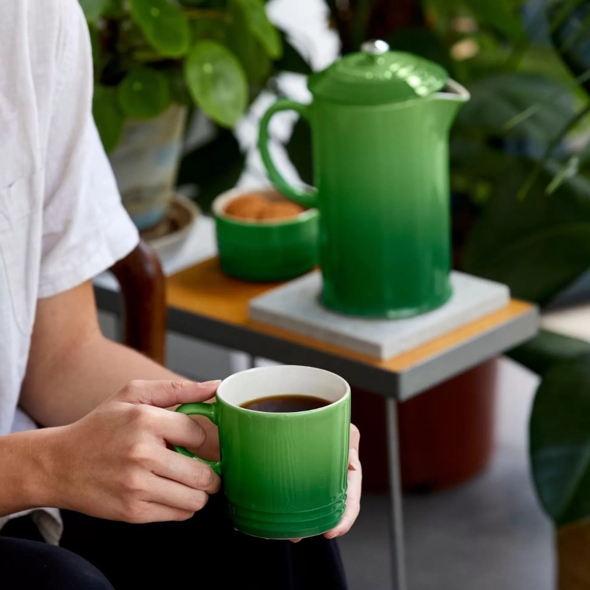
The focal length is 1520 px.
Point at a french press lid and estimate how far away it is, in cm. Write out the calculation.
Pixel: (378, 77)
Opposite edges: (308, 81), (448, 74)
Span in pixels = √((448 - 308)² + (81 - 74)²) = 140 px
Actual span ≈ 11.1 cm
Distance = focal length × actual span / span in pixels = 1520 × 11.1 / 140 = 120.5 cm
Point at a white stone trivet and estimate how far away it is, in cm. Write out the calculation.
Pixel: (371, 331)
Opposite edges: (251, 318), (507, 303)
Span in pixels = √((507 - 251)² + (318 - 303)²) = 256 px
Actual span ≈ 21.5 cm
Distance = focal length × actual span / span in pixels = 1520 × 21.5 / 256 = 127.7 cm
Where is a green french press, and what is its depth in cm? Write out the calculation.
Pixel: (379, 180)
Opposite edges: (372, 40), (386, 317)
Span in pixels = √((386 - 372)² + (317 - 40)²) = 277 px
Actual span ≈ 22.4 cm
Distance = focal length × actual span / span in pixels = 1520 × 22.4 / 277 = 122.9 cm
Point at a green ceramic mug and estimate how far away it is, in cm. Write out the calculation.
Pixel: (281, 452)
Opposite edges: (268, 367), (295, 538)
Span in pixels = √((295 - 268)² + (538 - 367)²) = 173 px
Actual span ≈ 10.5 cm
Distance = focal length × actual span / span in pixels = 1520 × 10.5 / 173 = 92.3 cm
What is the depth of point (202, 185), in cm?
170.9
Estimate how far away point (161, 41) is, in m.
1.32
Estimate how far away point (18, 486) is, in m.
0.96
